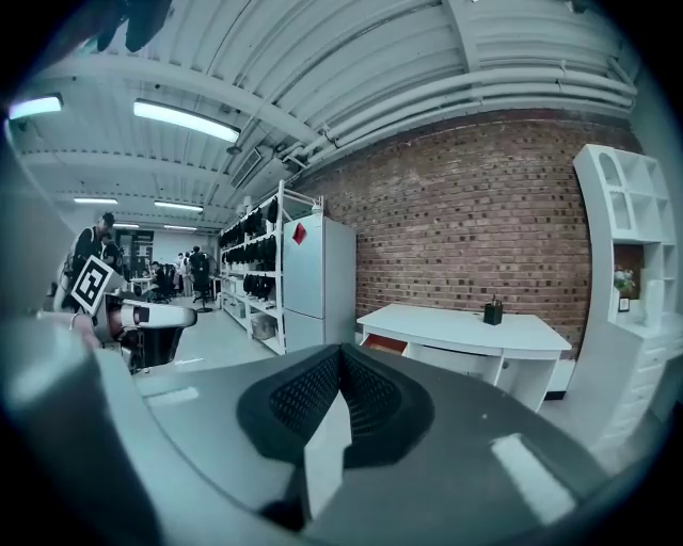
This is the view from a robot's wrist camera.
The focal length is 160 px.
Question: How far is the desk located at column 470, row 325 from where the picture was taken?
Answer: 0.81 m

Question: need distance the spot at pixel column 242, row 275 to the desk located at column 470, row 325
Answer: 2.99 m

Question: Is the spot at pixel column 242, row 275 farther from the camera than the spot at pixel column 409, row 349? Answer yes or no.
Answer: Yes

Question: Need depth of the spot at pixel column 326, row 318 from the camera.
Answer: 1.27 m

